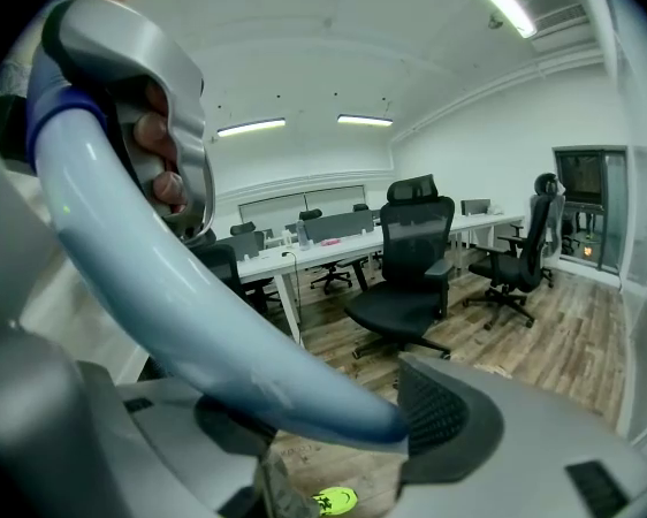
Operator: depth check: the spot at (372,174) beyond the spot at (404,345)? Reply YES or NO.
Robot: YES
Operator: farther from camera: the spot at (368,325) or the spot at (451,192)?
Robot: the spot at (451,192)
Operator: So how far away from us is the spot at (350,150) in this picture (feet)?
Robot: around 15 feet
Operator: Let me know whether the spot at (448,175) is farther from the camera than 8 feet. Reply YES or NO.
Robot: YES
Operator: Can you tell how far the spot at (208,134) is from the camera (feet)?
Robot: around 10 feet
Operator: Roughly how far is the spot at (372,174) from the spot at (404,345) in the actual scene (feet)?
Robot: around 16 feet
